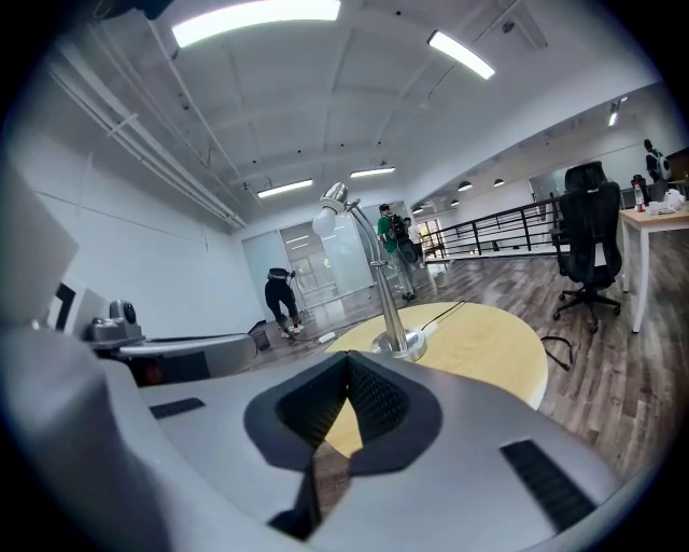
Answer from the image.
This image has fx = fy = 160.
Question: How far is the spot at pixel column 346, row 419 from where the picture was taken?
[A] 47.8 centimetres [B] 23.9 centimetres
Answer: [B]

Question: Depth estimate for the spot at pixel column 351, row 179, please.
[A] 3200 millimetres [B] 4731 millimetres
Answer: [B]

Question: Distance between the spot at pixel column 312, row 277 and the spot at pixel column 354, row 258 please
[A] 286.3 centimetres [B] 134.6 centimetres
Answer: [B]

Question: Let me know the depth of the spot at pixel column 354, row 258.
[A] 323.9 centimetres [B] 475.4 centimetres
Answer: [B]

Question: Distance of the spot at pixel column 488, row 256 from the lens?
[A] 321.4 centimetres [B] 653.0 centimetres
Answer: [A]

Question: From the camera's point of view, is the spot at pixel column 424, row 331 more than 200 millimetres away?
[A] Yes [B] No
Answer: [A]

